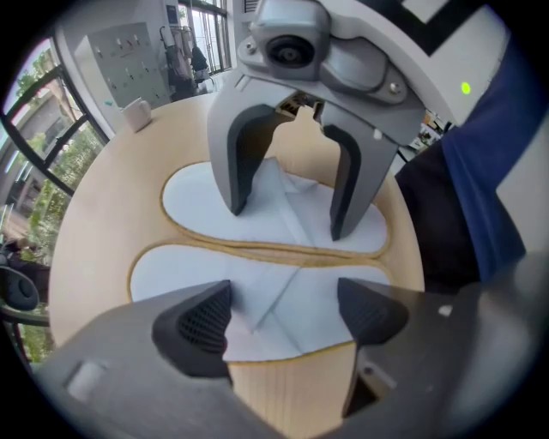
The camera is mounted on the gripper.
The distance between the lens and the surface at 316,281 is 3.6 in.
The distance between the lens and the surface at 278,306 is 3.3 in.
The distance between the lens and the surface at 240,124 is 3.1 in.
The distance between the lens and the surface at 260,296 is 3.3 in.
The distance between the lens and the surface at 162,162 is 6.4 in.
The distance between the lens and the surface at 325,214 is 5.3 in.
